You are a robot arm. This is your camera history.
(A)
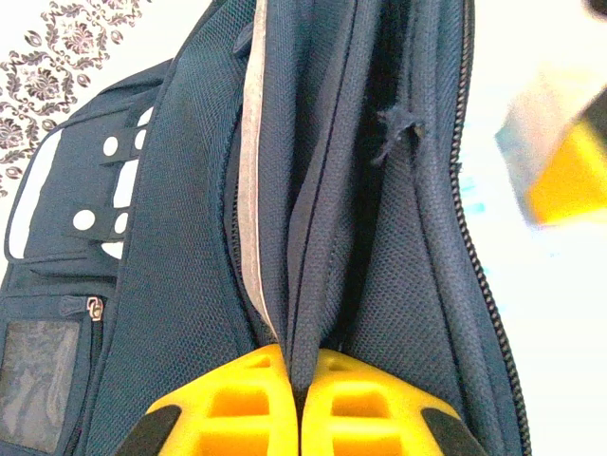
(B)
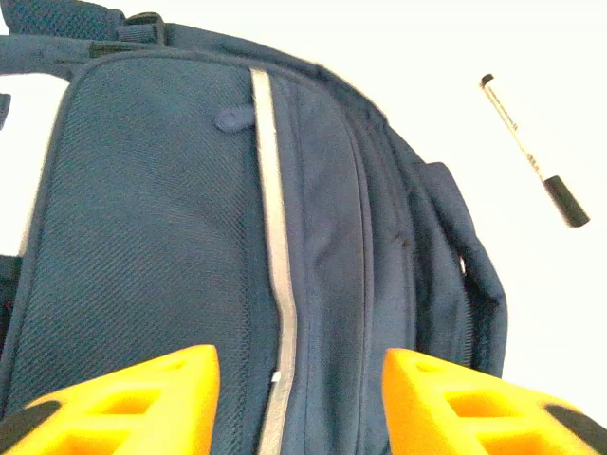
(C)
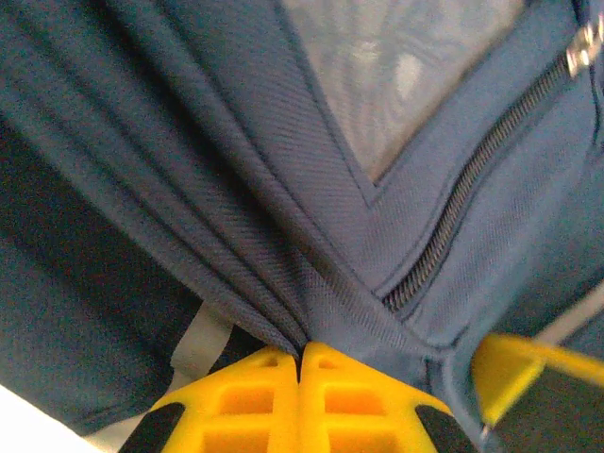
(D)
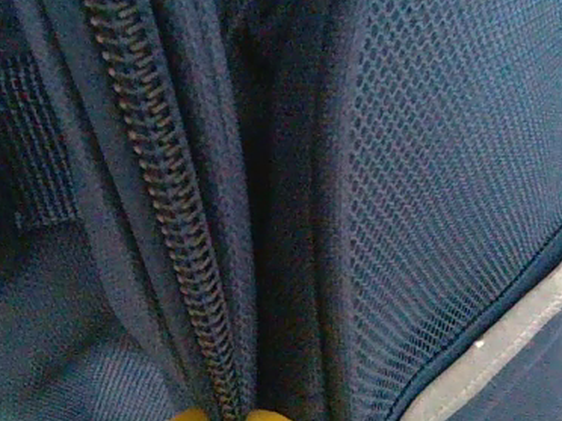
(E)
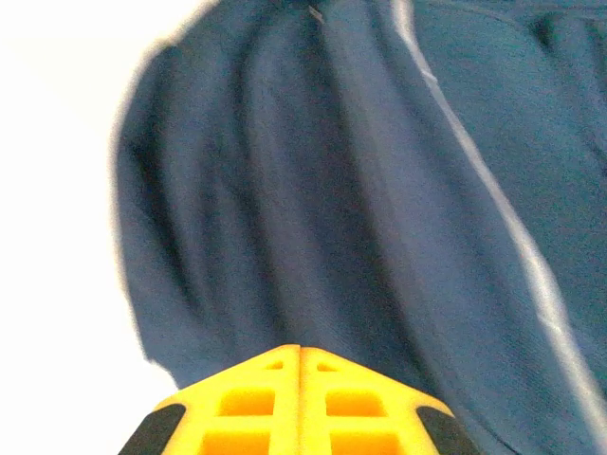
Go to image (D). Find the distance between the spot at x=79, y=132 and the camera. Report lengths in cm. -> Looks like 7.0 cm.
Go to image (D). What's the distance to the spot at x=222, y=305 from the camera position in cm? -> 8.2 cm or so.
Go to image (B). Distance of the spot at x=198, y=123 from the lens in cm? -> 20.3 cm.
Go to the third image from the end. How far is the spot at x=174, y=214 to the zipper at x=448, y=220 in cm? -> Approximately 9.0 cm.
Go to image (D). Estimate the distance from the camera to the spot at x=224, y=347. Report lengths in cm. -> 8.3 cm, roughly.
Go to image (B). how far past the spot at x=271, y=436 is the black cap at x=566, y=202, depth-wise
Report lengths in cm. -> About 12.3 cm.
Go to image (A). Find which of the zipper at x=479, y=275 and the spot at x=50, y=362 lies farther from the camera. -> I think the spot at x=50, y=362.
